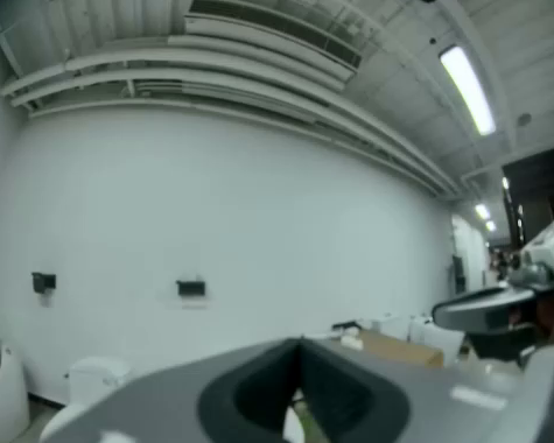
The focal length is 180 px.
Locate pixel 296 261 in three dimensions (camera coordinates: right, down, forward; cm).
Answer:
(15.3, 31.3, 133.3)

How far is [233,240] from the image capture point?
1.220m

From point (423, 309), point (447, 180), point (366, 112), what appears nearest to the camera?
point (366, 112)

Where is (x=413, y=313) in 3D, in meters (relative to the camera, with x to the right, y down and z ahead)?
(1.772, 1.139, 1.675)

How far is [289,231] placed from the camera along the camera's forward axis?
1.385 meters

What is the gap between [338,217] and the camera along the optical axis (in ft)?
5.243

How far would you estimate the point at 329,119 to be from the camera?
1529mm

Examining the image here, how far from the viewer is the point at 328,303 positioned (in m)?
1.317

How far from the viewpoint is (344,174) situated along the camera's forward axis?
179.1 cm

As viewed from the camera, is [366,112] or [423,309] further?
[423,309]

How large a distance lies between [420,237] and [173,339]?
308.9 cm

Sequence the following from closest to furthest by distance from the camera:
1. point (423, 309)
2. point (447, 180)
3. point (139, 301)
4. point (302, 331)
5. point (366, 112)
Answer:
point (139, 301), point (302, 331), point (366, 112), point (423, 309), point (447, 180)

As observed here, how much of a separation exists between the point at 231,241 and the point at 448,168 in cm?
360.9

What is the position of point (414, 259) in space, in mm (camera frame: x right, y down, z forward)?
(1855, 455, 1917)

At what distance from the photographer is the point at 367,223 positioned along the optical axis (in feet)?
5.666

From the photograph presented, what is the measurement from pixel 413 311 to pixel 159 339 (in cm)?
271.3

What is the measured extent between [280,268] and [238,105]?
1472mm

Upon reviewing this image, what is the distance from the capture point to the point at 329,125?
1.775 meters

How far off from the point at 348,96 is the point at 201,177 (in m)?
1.711

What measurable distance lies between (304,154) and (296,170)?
9.14 inches

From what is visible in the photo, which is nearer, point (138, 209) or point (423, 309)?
point (138, 209)

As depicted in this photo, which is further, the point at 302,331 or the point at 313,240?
the point at 313,240

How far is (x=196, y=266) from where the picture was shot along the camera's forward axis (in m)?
1.091
